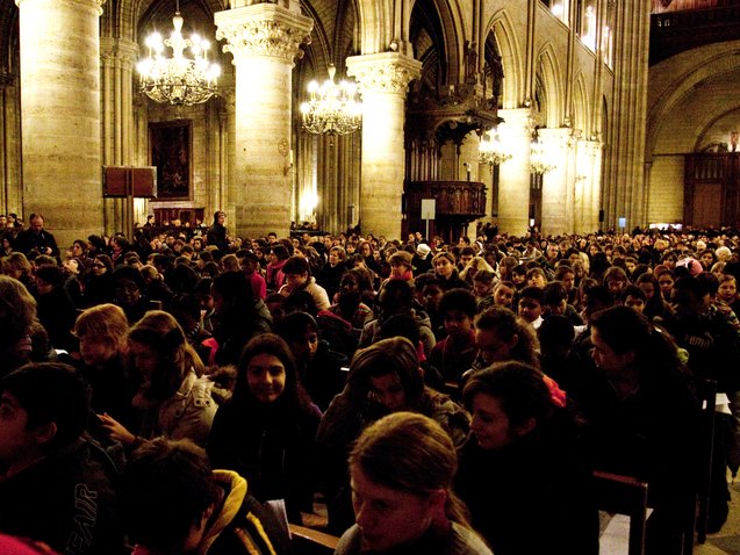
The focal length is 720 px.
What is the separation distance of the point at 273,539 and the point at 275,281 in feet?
24.3

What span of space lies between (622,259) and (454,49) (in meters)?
13.1

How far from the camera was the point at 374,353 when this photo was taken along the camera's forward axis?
127 inches

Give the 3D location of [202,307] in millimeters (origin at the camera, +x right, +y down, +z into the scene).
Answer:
(-1554, 276, 6620)

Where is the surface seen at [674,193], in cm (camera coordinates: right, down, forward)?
(1944, -537, 4635)

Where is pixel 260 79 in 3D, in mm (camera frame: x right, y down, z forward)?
(-2129, -3854, 13978)

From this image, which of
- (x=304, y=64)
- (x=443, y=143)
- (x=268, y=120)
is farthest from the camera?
(x=304, y=64)

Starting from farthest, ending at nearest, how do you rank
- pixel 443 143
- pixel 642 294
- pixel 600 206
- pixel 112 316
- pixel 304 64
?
pixel 600 206 → pixel 304 64 → pixel 443 143 → pixel 642 294 → pixel 112 316

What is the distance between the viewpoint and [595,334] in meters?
3.58

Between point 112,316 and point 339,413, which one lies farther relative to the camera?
point 112,316

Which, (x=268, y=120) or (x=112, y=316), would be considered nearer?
(x=112, y=316)

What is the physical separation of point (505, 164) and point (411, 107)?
6013 millimetres

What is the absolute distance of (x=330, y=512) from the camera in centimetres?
283

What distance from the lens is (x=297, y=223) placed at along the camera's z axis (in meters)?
29.2

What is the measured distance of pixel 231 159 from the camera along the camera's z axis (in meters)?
30.8

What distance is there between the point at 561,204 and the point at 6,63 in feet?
75.4

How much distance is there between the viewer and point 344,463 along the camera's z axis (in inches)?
130

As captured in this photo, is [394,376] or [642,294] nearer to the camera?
[394,376]

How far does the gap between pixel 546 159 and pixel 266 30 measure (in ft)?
66.2

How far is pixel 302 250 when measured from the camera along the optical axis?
1094 cm

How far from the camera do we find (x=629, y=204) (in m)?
41.4

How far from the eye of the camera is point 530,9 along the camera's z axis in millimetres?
27554

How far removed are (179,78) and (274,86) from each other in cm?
294
